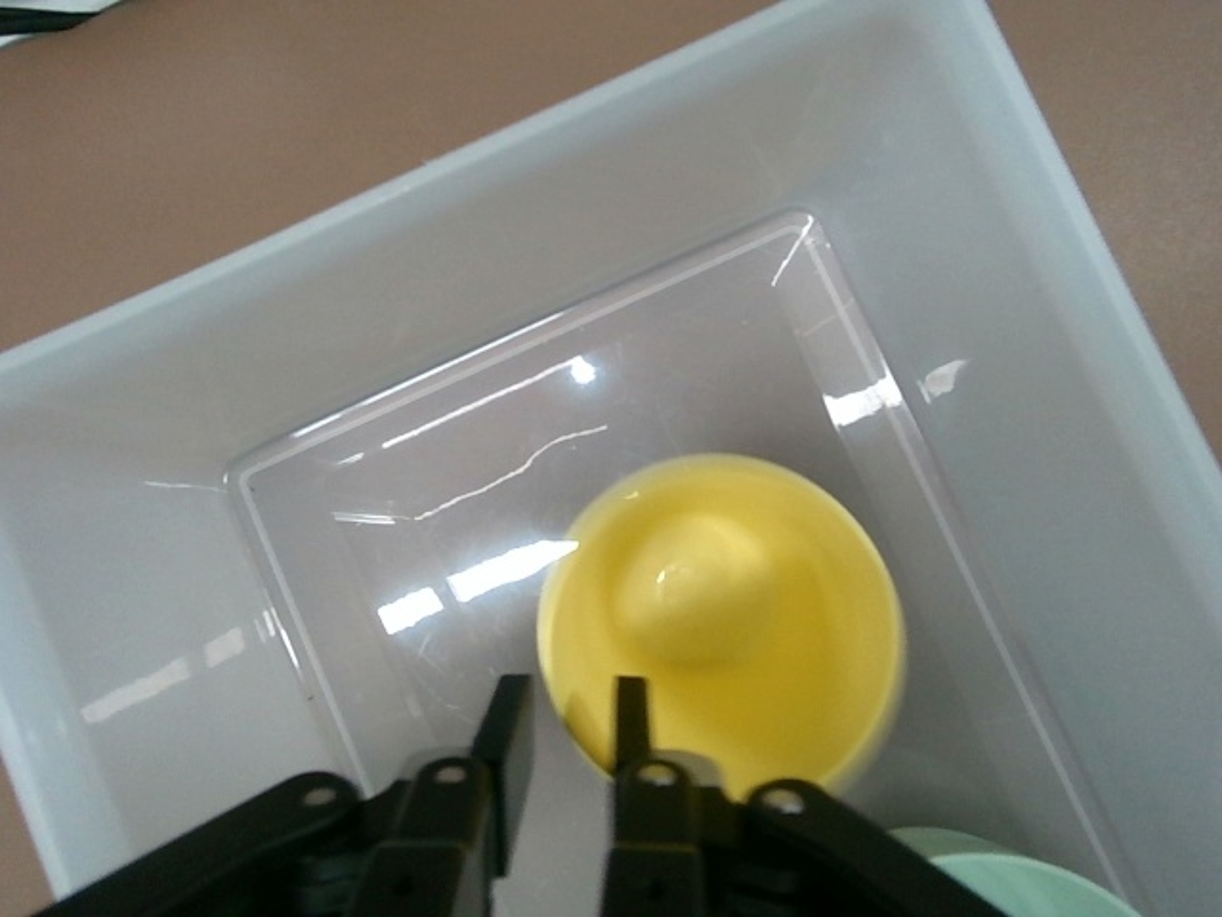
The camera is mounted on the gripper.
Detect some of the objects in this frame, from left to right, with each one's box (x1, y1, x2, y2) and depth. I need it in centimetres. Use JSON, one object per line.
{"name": "yellow bowl", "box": [538, 455, 905, 799], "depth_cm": 19.4}
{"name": "mint green bowl", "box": [892, 827, 1140, 917], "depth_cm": 20.8}

